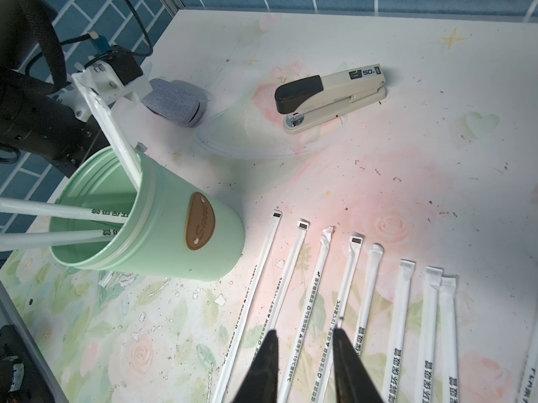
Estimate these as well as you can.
the stapler at 315,98 offset left or right - 0.019 m right
depth to the brown oval label at 200,221 - 0.239 m
gripper-frame vertical shift to the stapler at 315,98 - 0.076 m up
lateral correction for the brown oval label at 200,221 - Left
